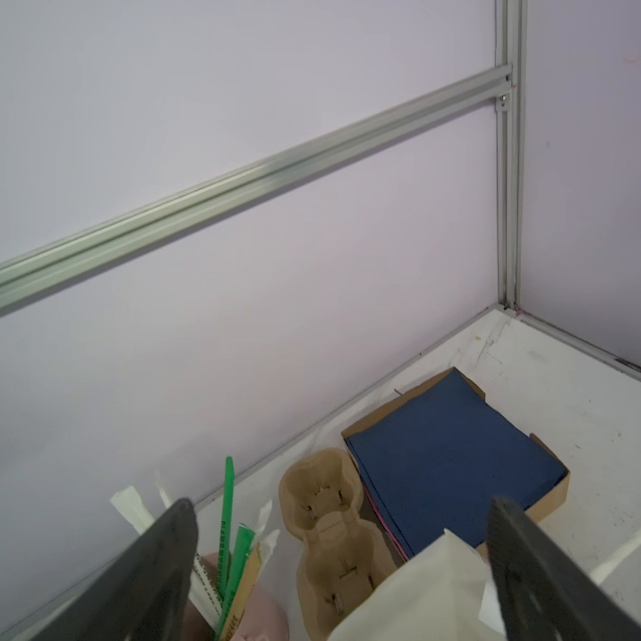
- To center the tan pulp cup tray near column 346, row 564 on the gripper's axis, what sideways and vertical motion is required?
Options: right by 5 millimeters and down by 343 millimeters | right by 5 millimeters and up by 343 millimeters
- right by 5 millimeters and down by 343 millimeters
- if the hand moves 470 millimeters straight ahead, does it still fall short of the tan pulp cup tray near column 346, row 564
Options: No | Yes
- No
